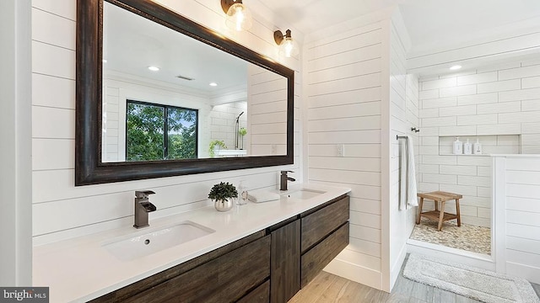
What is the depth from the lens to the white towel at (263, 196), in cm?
190.0
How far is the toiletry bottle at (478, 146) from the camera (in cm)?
363.3
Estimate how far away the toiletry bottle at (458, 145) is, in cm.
378.1
